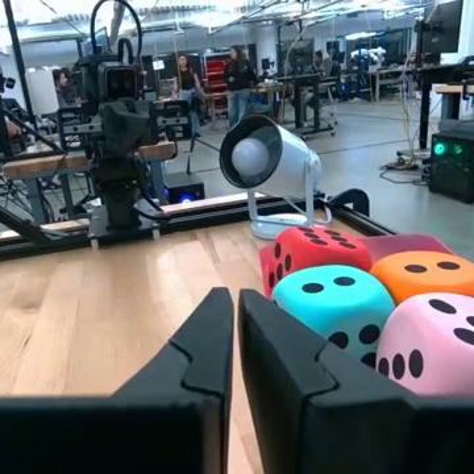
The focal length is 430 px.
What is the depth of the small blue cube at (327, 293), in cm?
33.4
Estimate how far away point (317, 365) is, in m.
0.067
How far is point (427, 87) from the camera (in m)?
3.727
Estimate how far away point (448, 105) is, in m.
3.587
